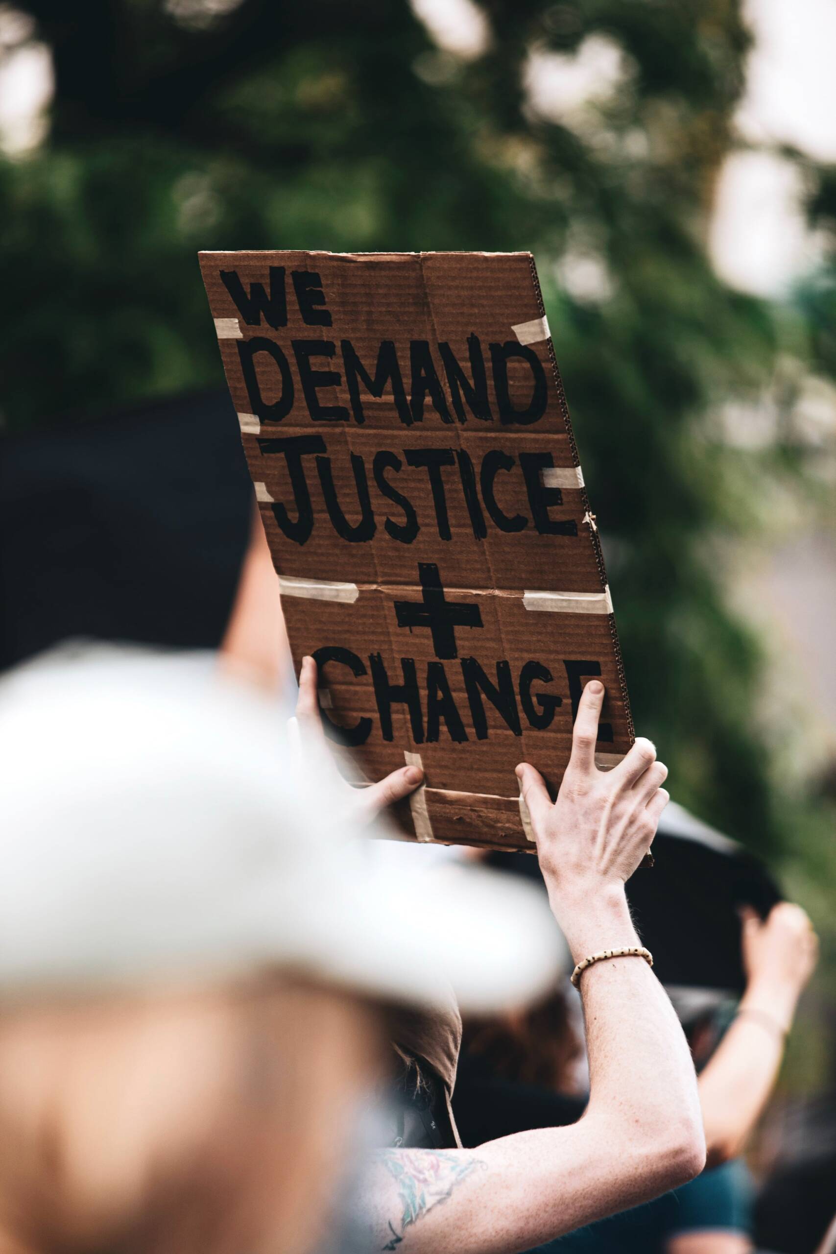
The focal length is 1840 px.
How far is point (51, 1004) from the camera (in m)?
1.132
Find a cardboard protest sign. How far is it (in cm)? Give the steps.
Position in the image: (426, 518)
Edges: (341, 257), (527, 844)
Apparent size = sqrt((527 - 341)^2 + (844 - 257)^2) = 616 px
Real size: about 49.4 cm
Depth = focal length * real size / apparent size = 1840 * 49.4 / 616 = 147.6 cm
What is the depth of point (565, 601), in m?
1.431
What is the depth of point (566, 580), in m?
1.427
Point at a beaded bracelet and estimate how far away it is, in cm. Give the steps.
Position in the image: (610, 954)
Edges: (572, 972), (648, 950)
Apparent size = sqrt((648 - 572)^2 + (972 - 950)^2) = 79 px
Real size: about 6.0 cm
Depth = focal length * real size / apparent size = 1840 * 6.0 / 79 = 139.7 cm
